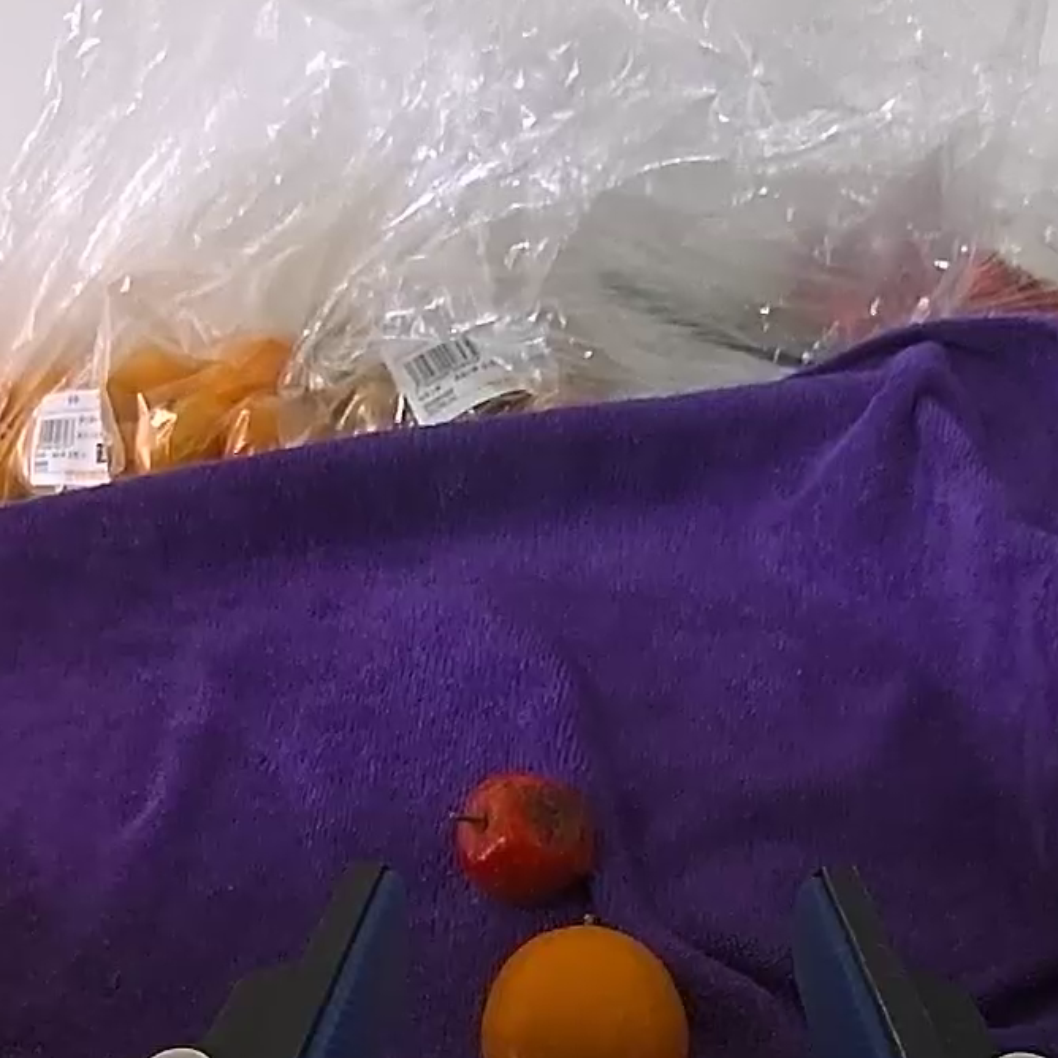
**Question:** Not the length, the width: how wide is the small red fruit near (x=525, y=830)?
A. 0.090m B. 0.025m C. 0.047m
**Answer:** B

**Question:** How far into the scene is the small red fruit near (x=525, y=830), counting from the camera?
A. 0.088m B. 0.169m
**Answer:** B

